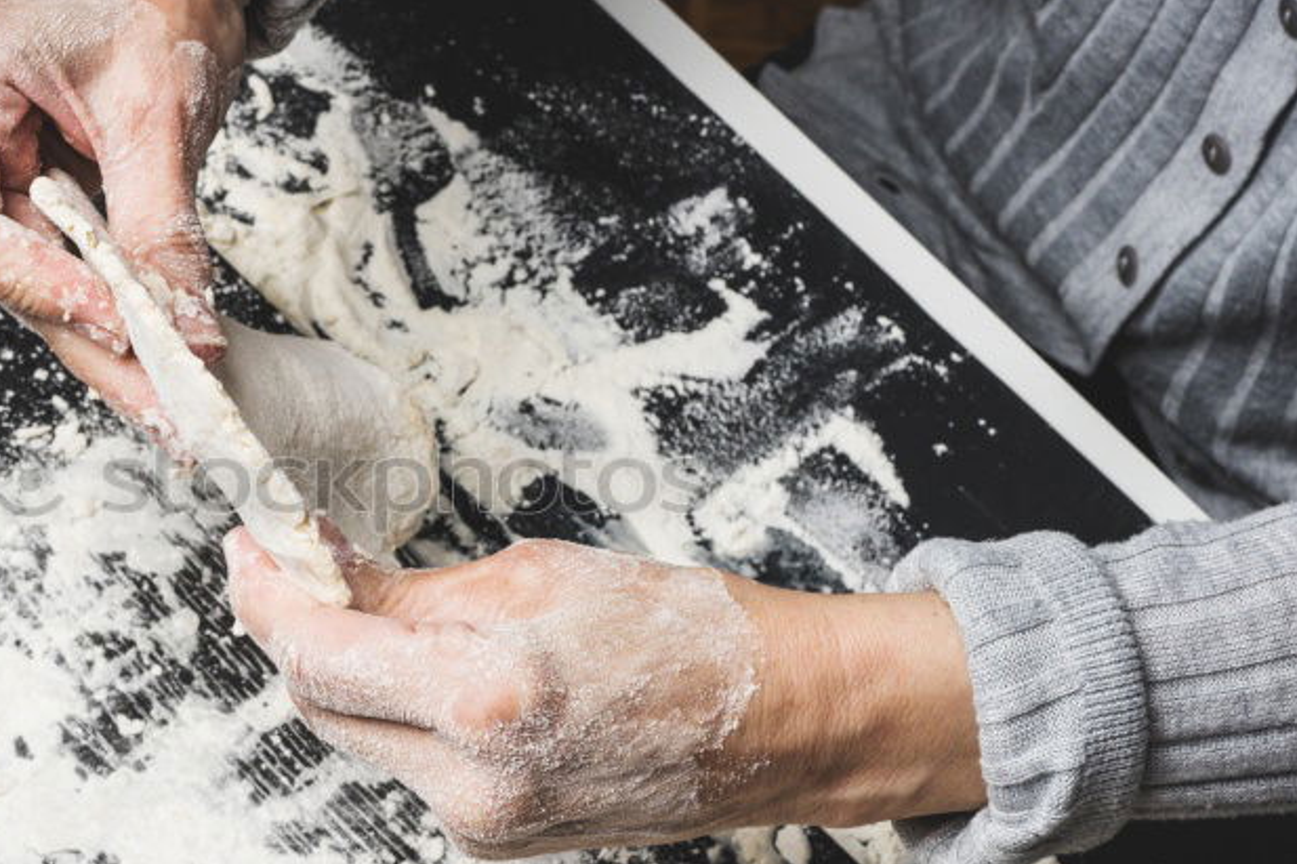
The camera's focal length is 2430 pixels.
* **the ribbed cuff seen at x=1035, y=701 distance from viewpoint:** 53.6 cm
